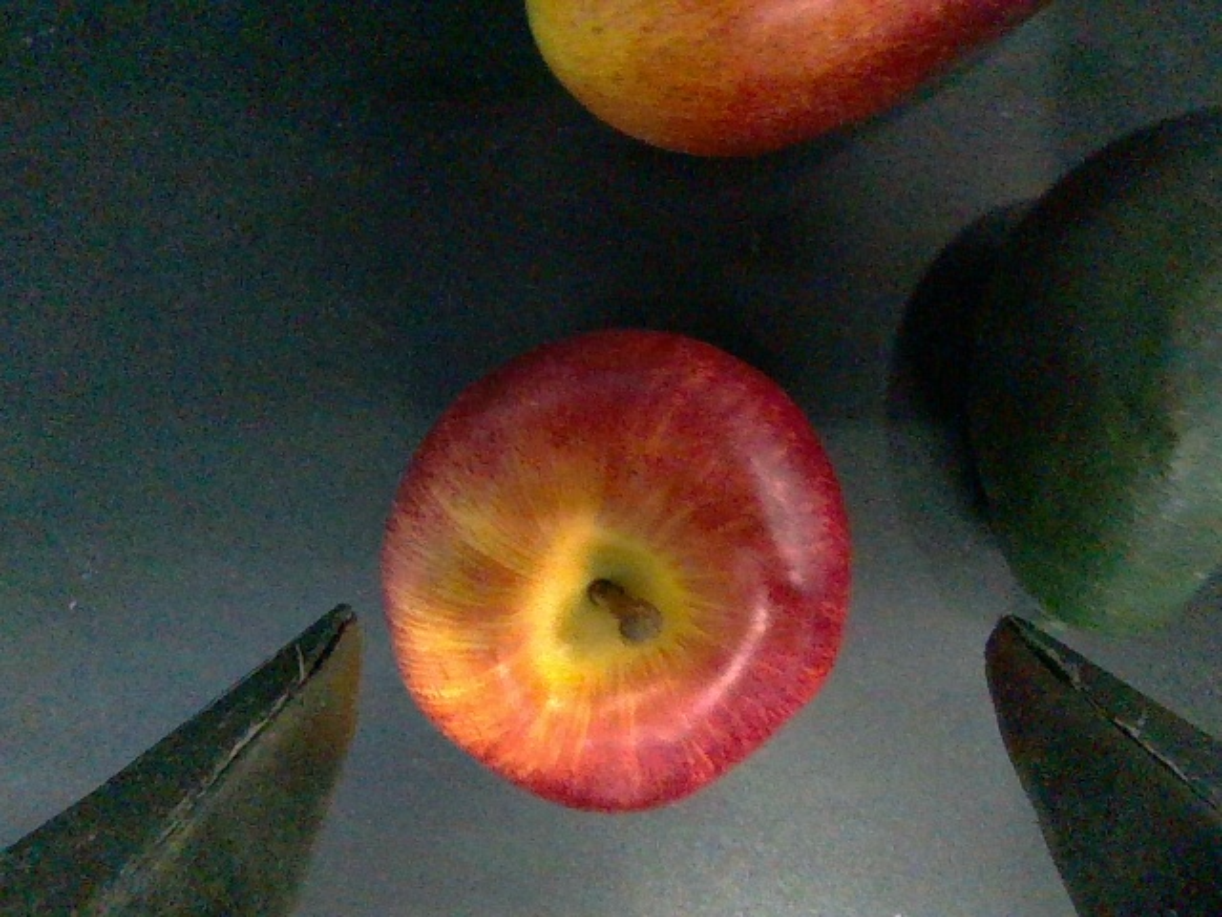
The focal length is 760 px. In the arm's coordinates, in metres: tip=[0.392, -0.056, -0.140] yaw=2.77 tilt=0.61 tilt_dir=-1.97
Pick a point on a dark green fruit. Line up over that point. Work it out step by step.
Dark green fruit: pixel (1108, 383)
Spot straight below the gripper: (666, 631)
Gap right in the picture ~ 0.075 m
Gap up in the picture ~ 0.040 m
Picture right, in the arm's axes = (cos(yaw), sin(yaw)) = (cos(2.77), sin(2.77)) = (-0.932, 0.363)
Picture up, in the arm's axes = (-sin(yaw), cos(yaw)) = (-0.363, -0.932)
Move = gap right * picture right + gap up * picture up = 0.075 * (-0.932, 0.363) + 0.040 * (-0.363, -0.932) = (-0.084, -0.010) m
New position = tip + move = (0.392, -0.056) + (-0.084, -0.010) = (0.308, -0.066) m
Length of the move = sqrt((-0.084)**2 + (-0.010)**2) = 0.085 m
Lined up to begin with (within 0.02 m)? 0.085 >= 0.02, so no
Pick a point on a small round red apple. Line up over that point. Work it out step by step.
Small round red apple: pixel (615, 566)
Spot straight below the gripper: (666, 631)
Gap right in the picture ~ -0.007 m
Gap up in the picture ~ 0.009 m
Picture right, in the arm's axes = (cos(yaw), sin(yaw)) = (cos(2.77), sin(2.77)) = (-0.932, 0.363)
Picture up, in the arm's axes = (-sin(yaw), cos(yaw)) = (-0.363, -0.932)
Move = gap right * picture right + gap up * picture up = -0.007 * (-0.932, 0.363) + 0.009 * (-0.363, -0.932) = (0.003, -0.011) m
New position = tip + move = (0.392, -0.056) + (0.003, -0.011) = (0.395, -0.067) m
Length of the move = sqrt(0.003**2 + (-0.011)**2) = 0.011 m
Lined up to begin with (within 0.02 m)? 0.011 < 0.02, so yes
